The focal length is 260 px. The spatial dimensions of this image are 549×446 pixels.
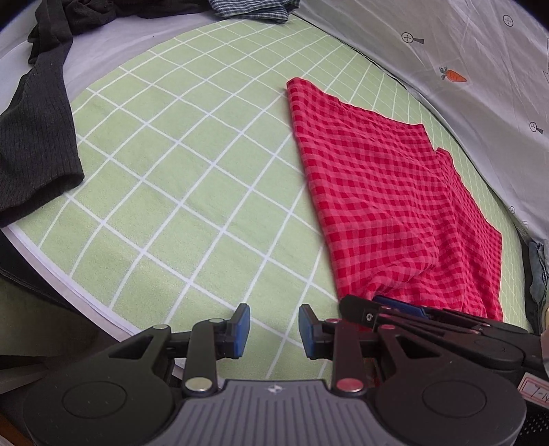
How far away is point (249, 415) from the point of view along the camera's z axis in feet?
0.162

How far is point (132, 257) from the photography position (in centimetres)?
15.8

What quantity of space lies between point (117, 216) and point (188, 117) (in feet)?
0.379

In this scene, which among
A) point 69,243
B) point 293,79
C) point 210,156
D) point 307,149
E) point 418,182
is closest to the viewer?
point 69,243

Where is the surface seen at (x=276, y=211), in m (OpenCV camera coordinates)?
(0.003, -0.030, 0.214)

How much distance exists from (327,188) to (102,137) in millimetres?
209

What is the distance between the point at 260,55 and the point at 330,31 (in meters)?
0.311

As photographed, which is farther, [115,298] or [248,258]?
[248,258]

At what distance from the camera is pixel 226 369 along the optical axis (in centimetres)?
15.8

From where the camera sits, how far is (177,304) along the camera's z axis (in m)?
0.160

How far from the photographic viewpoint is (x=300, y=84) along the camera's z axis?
0.897ft

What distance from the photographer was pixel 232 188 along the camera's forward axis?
20.5 cm

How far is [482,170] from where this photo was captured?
526 mm

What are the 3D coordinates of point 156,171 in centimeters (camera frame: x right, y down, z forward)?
(-9.1, -6.0, 18.3)

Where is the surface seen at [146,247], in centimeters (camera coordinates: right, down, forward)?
(-8.7, 0.0, 16.4)

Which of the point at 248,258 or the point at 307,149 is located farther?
the point at 307,149

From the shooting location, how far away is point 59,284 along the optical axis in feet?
0.429

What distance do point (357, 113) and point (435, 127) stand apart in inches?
12.68

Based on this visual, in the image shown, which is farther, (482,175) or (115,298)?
(482,175)

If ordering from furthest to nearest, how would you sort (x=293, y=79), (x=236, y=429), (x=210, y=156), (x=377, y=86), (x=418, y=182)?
1. (x=377, y=86)
2. (x=418, y=182)
3. (x=293, y=79)
4. (x=210, y=156)
5. (x=236, y=429)

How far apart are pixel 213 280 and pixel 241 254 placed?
29 mm

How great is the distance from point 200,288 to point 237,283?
27mm

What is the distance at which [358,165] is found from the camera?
279 millimetres
